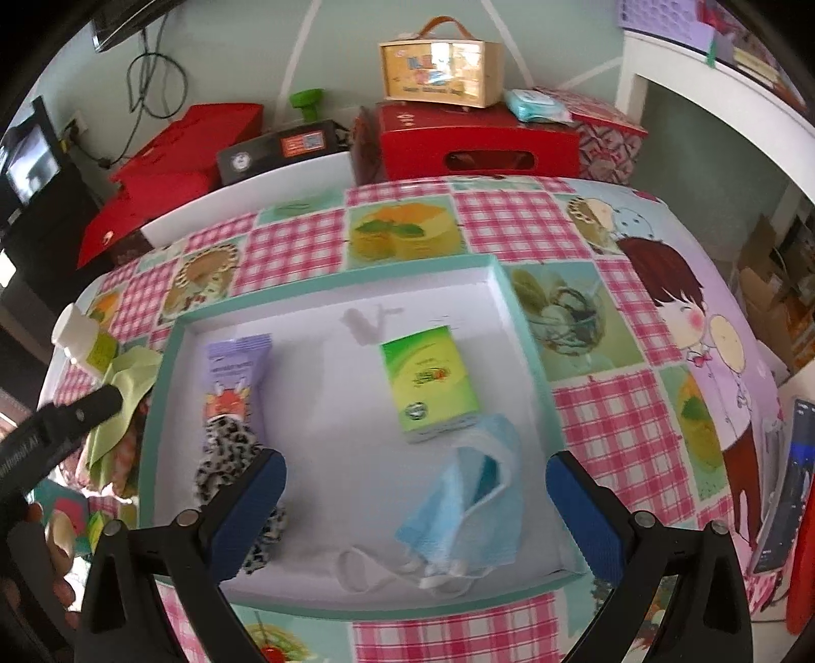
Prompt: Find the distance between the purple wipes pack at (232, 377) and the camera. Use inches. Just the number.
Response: 7.9

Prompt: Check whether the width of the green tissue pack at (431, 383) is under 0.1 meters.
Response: Yes.

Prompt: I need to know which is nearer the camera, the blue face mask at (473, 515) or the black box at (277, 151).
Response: blue face mask

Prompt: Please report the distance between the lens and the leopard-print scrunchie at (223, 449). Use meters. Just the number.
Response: 0.136

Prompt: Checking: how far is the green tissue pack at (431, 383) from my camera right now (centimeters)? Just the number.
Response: 18.4

